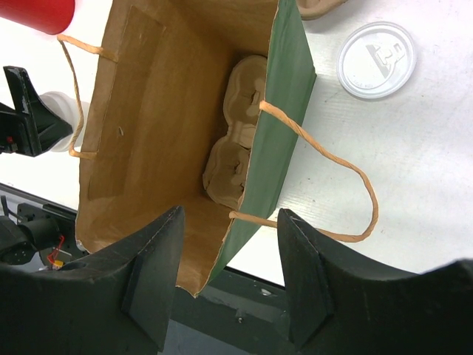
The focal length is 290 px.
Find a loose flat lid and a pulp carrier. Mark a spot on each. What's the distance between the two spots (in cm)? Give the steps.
Loose flat lid: at (376, 59), depth ≈ 37.5 cm
Pulp carrier: at (236, 125), depth ≈ 41.0 cm
Offset in the image plane ≈ 19.9 cm
Depth offset = 41.0 - 37.5 = 3.5 cm
Straight-line distance = √(offset in the image plane² + depth offset²) = √(19.9² + 3.5²) = 20.2 cm
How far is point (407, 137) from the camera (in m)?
0.38
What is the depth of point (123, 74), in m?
0.22
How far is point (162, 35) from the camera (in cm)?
24.4
